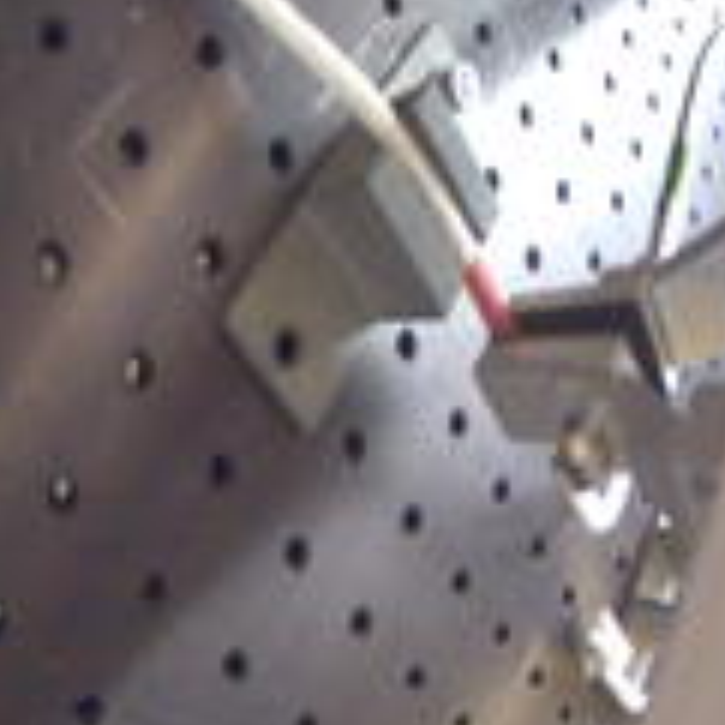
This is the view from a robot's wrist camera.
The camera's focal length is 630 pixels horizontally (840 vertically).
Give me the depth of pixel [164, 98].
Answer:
About 12.3 cm.
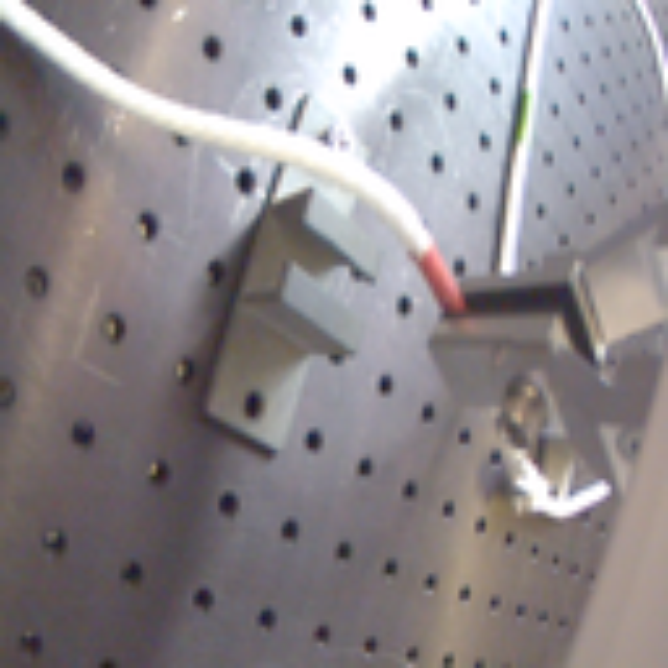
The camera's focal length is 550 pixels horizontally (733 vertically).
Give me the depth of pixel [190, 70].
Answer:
About 15.6 cm.
